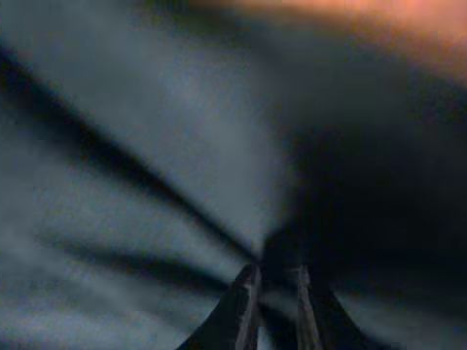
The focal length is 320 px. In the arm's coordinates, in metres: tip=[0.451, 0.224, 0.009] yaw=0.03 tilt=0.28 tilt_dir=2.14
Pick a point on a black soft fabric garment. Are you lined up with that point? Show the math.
Black soft fabric garment: at (200, 144)
Spot straight below the gripper: (284, 270)
Gap right in the image ≈ -0.026 m
Gap up in the image ≈ 0.042 m
Image right, in the arm's axes = (cos(yaw), sin(yaw)) = (cos(0.03), sin(0.03)) = (1.000, 0.030)
Image up, in the arm's axes = (-sin(yaw), cos(yaw)) = (-0.030, 1.000)
Move = gap right * image right + gap up * image up = -0.026 * (1.000, 0.030) + 0.042 * (-0.030, 1.000) = (-0.027, 0.041) m
Target = tip + move = (0.451, 0.224) + (-0.027, 0.041) = (0.424, 0.265) m
Length of the move = sqrt((-0.027)^2 + 0.041^2) = 0.049 m
Lined up (within 0.02 m)? 0.049 >= 0.02, so no
